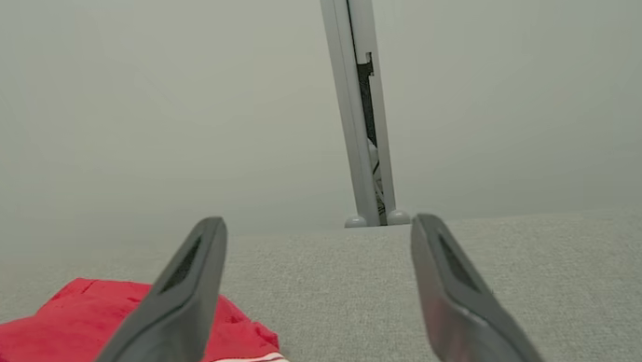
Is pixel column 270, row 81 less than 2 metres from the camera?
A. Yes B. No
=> A
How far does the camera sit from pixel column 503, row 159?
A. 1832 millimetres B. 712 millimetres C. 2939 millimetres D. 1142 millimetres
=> B
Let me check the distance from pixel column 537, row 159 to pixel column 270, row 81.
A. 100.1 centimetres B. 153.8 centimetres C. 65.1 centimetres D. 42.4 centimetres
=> D
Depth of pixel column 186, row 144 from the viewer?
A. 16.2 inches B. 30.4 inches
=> B
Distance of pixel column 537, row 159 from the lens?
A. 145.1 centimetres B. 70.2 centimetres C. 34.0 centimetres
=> B
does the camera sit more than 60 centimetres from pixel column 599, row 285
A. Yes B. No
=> B
